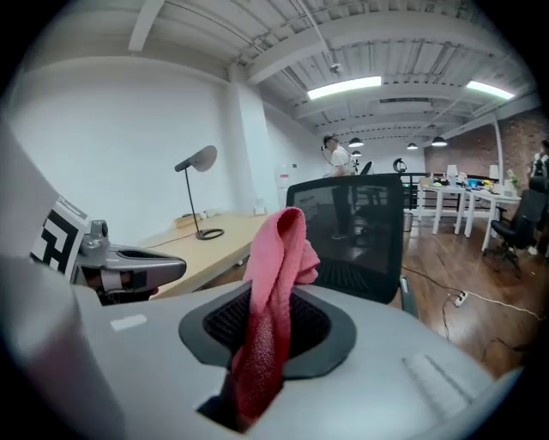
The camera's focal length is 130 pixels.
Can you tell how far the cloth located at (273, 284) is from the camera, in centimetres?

8.8 centimetres.

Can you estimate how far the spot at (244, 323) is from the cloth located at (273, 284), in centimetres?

4.0 centimetres.

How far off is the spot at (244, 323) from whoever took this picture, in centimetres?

8.2 centimetres.

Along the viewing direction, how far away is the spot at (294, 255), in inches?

3.8 inches.

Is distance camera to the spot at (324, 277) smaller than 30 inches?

Yes.

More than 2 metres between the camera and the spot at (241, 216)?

No.

